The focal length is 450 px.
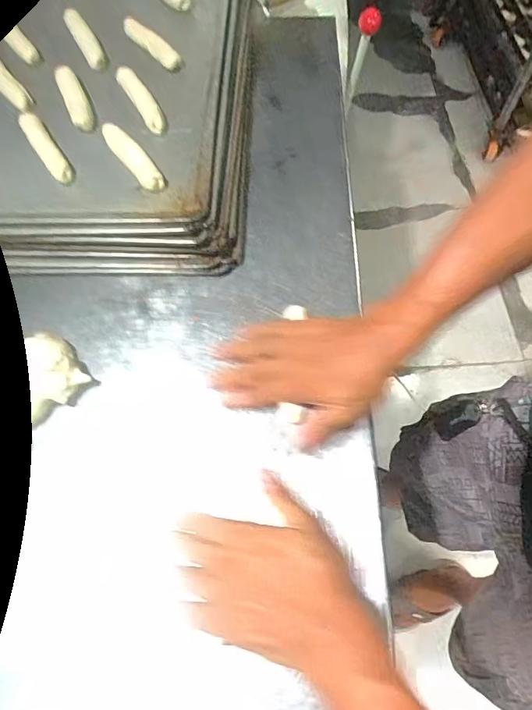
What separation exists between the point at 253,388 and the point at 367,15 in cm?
72.4

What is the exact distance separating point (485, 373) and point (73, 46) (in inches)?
47.58

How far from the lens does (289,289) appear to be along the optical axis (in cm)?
47.6

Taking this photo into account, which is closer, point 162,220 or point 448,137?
point 162,220

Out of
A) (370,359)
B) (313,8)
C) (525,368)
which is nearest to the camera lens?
(370,359)

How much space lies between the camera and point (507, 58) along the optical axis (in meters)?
1.629

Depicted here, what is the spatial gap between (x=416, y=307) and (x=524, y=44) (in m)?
1.613

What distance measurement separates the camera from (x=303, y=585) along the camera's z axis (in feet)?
1.021

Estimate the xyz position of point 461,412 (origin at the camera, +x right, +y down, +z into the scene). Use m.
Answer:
(0.251, 0.074, 0.578)

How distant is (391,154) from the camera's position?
1634 mm

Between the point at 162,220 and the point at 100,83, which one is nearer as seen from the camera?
the point at 162,220

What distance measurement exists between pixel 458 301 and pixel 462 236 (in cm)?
5.1

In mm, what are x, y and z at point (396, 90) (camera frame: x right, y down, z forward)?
(506, -1026, 1744)

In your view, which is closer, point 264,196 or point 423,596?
point 264,196

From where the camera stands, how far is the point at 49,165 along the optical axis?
45.2 cm

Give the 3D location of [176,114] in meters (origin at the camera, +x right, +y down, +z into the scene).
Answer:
(-0.096, -0.259, 0.484)

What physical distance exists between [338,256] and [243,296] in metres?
0.118

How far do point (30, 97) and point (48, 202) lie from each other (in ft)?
0.472

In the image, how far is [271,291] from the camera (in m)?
0.476

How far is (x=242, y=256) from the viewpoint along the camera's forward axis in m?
0.478

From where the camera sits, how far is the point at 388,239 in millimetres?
1518

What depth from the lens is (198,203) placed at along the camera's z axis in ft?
1.445

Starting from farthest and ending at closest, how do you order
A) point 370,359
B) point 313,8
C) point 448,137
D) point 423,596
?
point 448,137 → point 423,596 → point 313,8 → point 370,359
